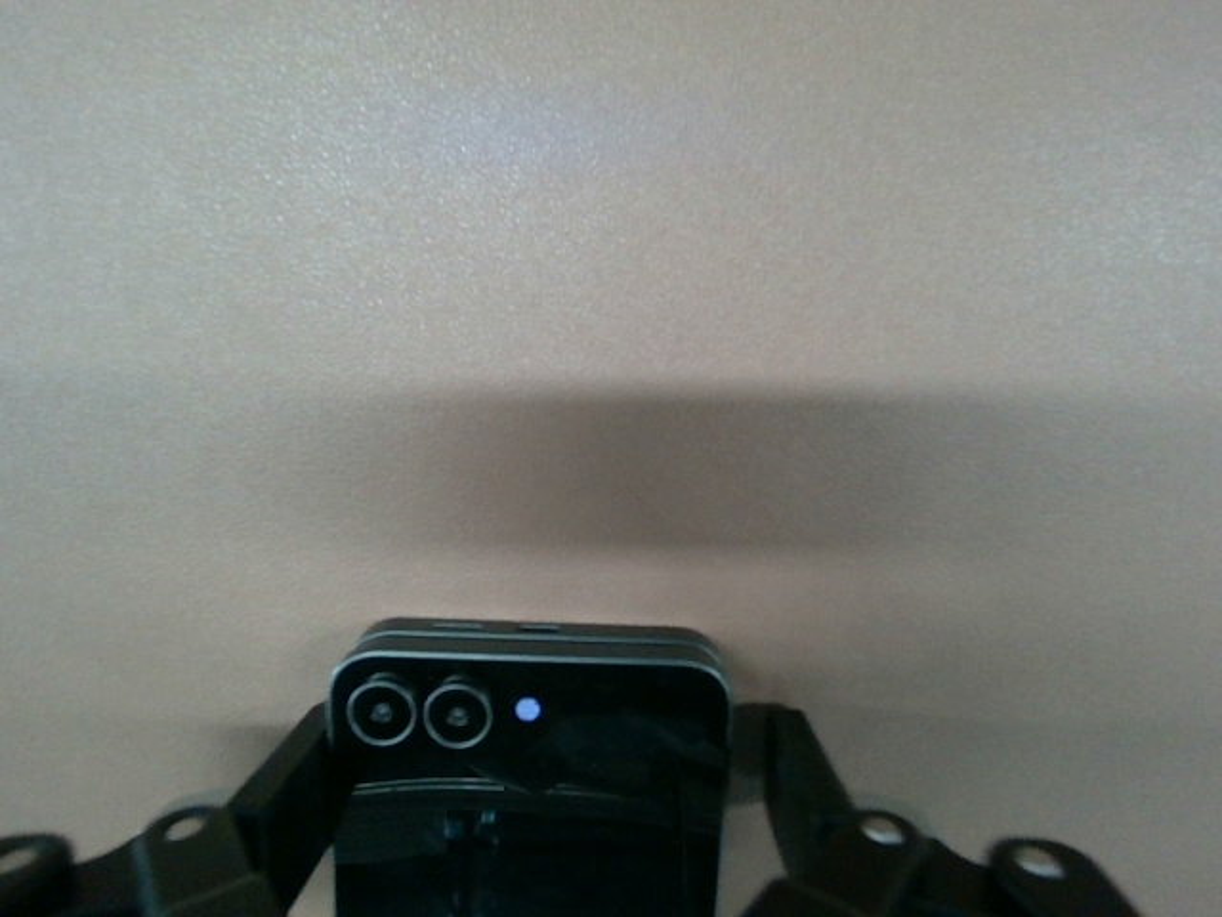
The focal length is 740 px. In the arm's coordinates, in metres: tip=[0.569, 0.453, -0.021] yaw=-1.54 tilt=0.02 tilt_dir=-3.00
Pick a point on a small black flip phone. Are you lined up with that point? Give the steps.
Small black flip phone: pixel (573, 812)
Going straight down, the gripper lands at: (567, 730)
Offset right in the image ≈ 0.003 m
Offset up in the image ≈ -0.001 m
Image right, in the arm's axes = (cos(yaw), sin(yaw)) = (cos(-1.54), sin(-1.54)) = (0.031, -1.000)
Image up, in the arm's axes = (-sin(yaw), cos(yaw)) = (1.000, 0.031)
Move = offset right × image right + offset up × image up = 0.003 × (0.031, -1.000) + (-0.001) × (1.000, 0.031) = (-0.001, -0.003) m
Goal = tip + move = (0.569, 0.453) + (-0.001, -0.003) = (0.568, 0.450) m
Length of the move = √((-0.001)² + (-0.003)²) = 0.003 m
Lined up (within 0.02 m)? 0.003 < 0.02, so yes
